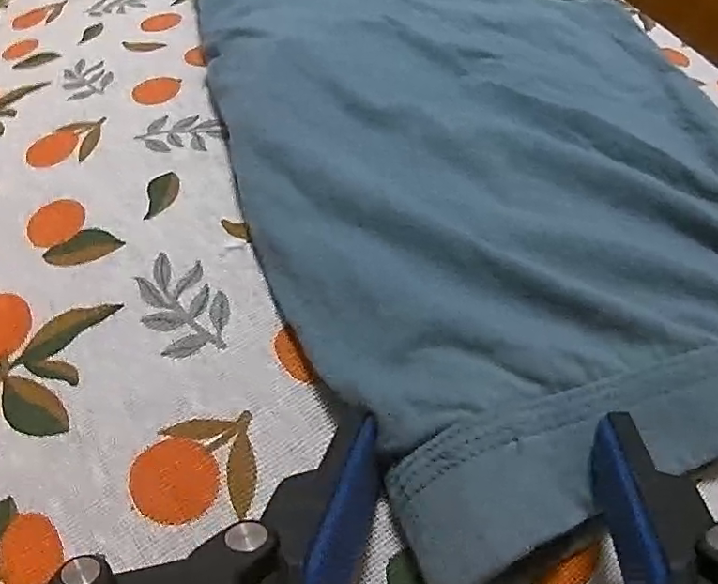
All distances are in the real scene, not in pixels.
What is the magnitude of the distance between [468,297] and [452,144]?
62 millimetres

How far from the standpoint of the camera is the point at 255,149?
0.18m

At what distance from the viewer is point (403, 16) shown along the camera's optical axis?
0.24 m

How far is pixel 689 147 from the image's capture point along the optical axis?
198 mm

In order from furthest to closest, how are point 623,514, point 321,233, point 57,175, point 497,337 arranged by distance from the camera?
point 57,175, point 321,233, point 497,337, point 623,514

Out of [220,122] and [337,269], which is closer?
[337,269]

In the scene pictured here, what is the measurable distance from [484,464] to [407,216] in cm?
7.4

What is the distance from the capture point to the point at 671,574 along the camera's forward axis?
2.59 inches

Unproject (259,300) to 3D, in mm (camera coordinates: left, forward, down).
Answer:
(27, 154, 2)

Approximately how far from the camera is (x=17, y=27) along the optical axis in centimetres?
25.4

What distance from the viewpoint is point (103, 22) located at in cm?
25.4

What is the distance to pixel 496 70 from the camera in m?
0.22

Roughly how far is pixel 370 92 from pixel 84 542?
16.5 cm

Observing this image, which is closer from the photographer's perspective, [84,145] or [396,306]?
[396,306]

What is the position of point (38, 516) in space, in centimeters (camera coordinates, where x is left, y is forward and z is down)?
(7.7, 11.2, 5.0)

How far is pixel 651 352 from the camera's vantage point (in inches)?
5.58

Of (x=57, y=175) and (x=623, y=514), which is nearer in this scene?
(x=623, y=514)

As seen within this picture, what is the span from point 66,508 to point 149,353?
1.77 inches

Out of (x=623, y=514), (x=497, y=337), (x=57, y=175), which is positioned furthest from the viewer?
(x=57, y=175)

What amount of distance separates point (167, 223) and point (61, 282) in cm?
3.7

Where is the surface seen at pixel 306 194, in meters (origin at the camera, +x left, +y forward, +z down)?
(0.016, 0.170, -0.028)

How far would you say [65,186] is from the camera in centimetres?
17.9

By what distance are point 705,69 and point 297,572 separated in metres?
0.33
